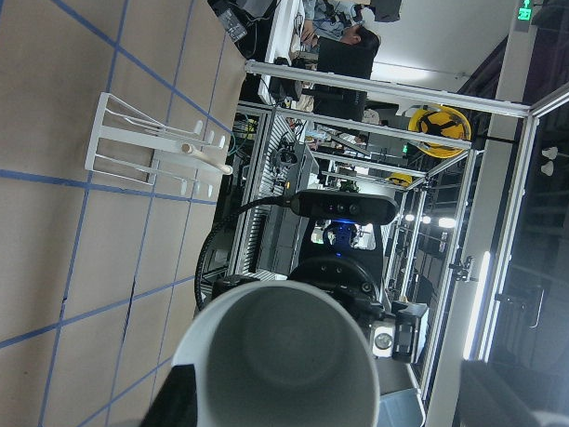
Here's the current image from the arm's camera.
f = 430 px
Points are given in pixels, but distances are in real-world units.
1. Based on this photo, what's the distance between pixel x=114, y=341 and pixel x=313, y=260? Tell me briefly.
~77.0 centimetres
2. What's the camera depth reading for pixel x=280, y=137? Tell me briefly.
It's 222.7 centimetres away.
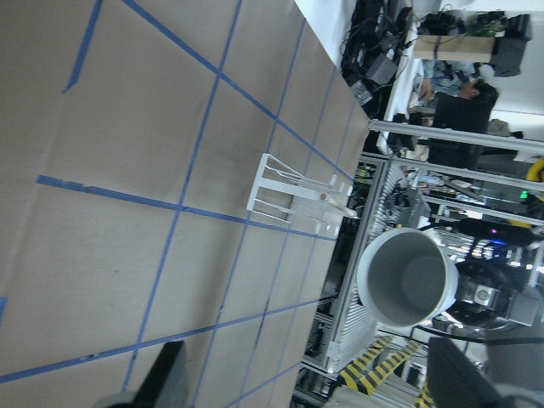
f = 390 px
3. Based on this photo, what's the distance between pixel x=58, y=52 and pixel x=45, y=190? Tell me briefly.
~15.5 centimetres
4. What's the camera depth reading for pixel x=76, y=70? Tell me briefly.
It's 45.1 centimetres away.
